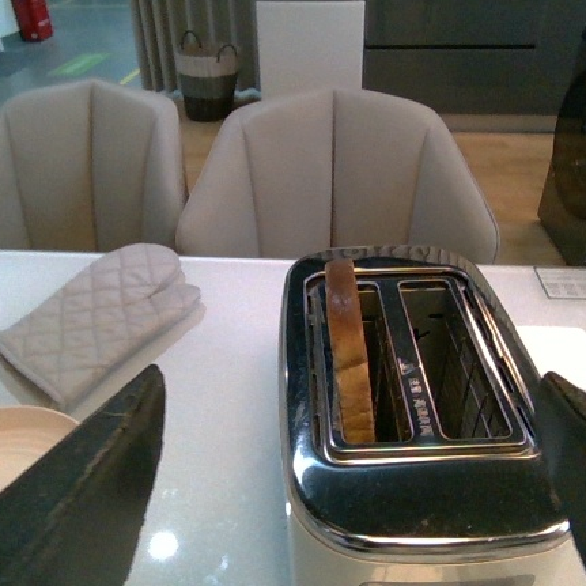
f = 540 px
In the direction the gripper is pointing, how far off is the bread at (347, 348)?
Looks like 17.2 centimeters.
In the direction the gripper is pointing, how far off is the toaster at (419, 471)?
Looks like 10.5 centimeters.
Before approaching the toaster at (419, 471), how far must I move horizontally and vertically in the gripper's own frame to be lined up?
Move 4.8 centimeters to the right and 15.2 centimeters down.
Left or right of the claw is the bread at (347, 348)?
Right, as far as I can tell.
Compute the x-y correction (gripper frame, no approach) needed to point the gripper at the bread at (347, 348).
The alignment correction needed for the bread at (347, 348) in gripper coordinates is 1.6 centimeters to the right and 12.9 centimeters down.
